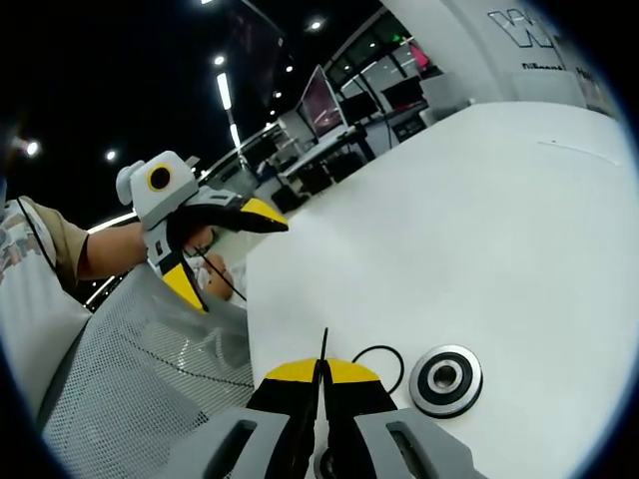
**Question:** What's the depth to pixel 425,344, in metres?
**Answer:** 0.125

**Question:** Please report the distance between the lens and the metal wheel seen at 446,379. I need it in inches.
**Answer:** 3.3

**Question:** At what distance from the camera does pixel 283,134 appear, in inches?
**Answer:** 149.2

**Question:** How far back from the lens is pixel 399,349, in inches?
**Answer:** 5.3

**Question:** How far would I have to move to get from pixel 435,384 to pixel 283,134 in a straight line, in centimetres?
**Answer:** 454.3

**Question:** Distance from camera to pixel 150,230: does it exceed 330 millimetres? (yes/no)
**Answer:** no

